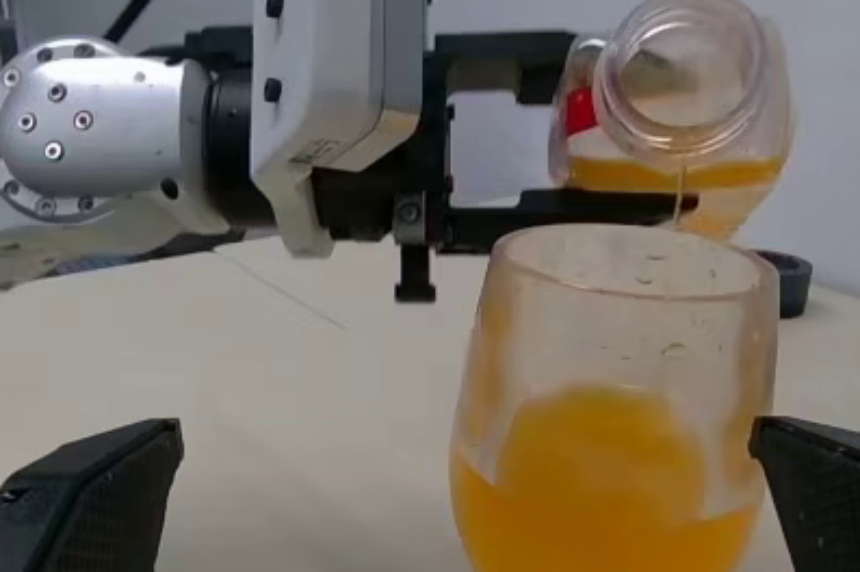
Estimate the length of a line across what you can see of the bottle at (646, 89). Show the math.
Physical size ≈ 5.8 cm
Endpoints: (569, 61), (789, 141)
Size in pixels = √((789 − 569)² + (141 − 61)²) = 234 px
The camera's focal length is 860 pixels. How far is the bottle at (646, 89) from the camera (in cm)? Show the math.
Distance = focal length × physical size / size in pixels = 860 × 5.8 / 234 = 21.3 cm
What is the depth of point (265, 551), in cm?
36.5
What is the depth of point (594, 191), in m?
0.226
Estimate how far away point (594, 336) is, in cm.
17.0
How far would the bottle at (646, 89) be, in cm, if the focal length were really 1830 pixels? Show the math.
Distance = focal length × physical size / size in pixels = 1830 × 5.8 / 234 = 45.4 cm
